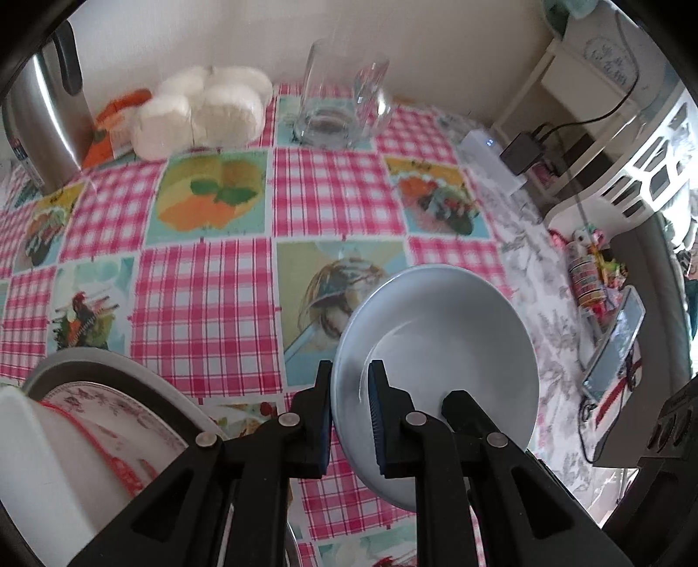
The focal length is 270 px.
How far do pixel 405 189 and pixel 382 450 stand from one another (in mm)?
260

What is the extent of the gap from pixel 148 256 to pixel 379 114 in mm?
236

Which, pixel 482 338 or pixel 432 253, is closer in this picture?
pixel 482 338

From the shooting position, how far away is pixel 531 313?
258 mm

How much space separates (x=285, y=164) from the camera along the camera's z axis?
0.242m

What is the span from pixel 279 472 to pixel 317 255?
0.179 metres

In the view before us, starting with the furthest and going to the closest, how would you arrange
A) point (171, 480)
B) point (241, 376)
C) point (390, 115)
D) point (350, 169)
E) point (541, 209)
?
point (541, 209)
point (350, 169)
point (390, 115)
point (241, 376)
point (171, 480)

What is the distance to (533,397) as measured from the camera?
0.113 metres

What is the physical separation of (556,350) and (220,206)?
40.1 centimetres

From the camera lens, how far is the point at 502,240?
0.284 meters

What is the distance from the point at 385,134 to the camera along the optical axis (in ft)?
0.987

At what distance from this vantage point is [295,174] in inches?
9.38

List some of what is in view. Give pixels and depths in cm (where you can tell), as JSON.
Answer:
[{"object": "checked tablecloth", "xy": [200, 314], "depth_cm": 17.8}, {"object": "glass mug", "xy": [340, 105]}, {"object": "pale blue bowl", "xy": [440, 349], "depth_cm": 14.3}, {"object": "power strip", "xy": [488, 162], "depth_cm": 32.3}, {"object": "phone", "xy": [615, 345]}, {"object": "steel jug", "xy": [43, 122]}]

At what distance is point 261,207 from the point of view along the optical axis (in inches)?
8.57

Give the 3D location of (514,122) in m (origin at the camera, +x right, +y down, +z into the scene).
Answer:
(0.360, -0.385, 0.400)

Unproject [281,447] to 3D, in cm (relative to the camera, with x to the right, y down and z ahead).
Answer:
(-1.9, 4.1, 6.5)

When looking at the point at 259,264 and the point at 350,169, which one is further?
the point at 350,169

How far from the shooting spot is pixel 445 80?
348 millimetres
